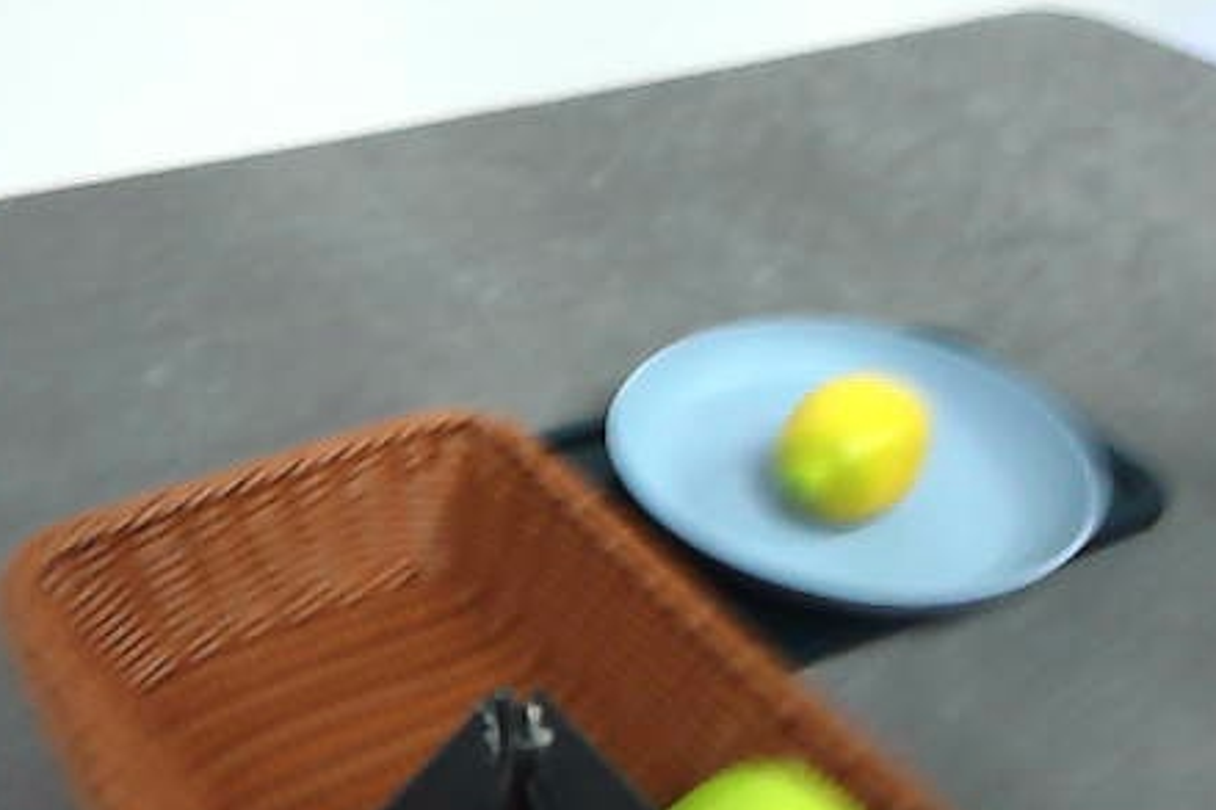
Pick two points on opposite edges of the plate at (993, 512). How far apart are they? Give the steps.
Physical span ≈ 20.2 cm
Opposite edges: (622, 384), (1091, 540)
Span in the image = √((1091 - 622)² + (540 - 384)²) = 494 px
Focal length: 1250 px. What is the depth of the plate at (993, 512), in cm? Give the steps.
Depth = focal length · physical span / span in the image = 1250 · 20.2 / 494 = 51.1 cm
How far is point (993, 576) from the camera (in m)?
0.494
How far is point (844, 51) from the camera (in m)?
1.010
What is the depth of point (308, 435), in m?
0.576
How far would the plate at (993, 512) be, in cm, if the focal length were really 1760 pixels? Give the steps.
Depth = focal length · physical span / span in the image = 1760 · 20.2 / 494 = 72.0 cm
